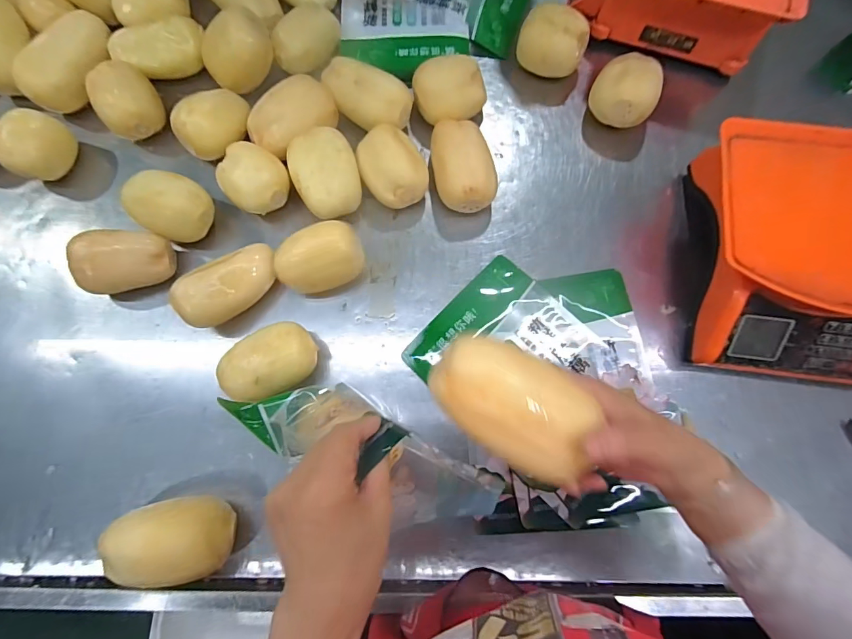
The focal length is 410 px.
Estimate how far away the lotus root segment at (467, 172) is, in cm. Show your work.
Opposite edges: (449, 119), (472, 214)
Physical span ≈ 13.6 cm
Apparent span = √((472 − 449)² + (214 − 119)²) = 98 px
Distance = focal length × physical span ÷ apparent span = 410 × 13.6 ÷ 98 = 56.9 cm
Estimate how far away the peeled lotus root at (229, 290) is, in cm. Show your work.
Opposite edges: (170, 304), (273, 252)
Physical span ≈ 14.8 cm
Apparent span = √((273 − 170)² + (304 − 252)²) = 115 px
Distance = focal length × physical span ÷ apparent span = 410 × 14.8 ÷ 115 = 52.8 cm
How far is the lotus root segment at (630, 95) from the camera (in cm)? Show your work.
Opposite edges: (625, 53), (625, 129)
Physical span ≈ 11.0 cm
Apparent span = 129 − 53 = 76 px
Distance = focal length × physical span ÷ apparent span = 410 × 11.0 ÷ 76 = 59.3 cm
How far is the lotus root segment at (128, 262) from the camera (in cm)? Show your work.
Opposite edges: (67, 262), (177, 262)
Physical span ≈ 14.6 cm
Apparent span = 177 − 67 = 110 px
Distance = focal length × physical span ÷ apparent span = 410 × 14.6 ÷ 110 = 54.4 cm
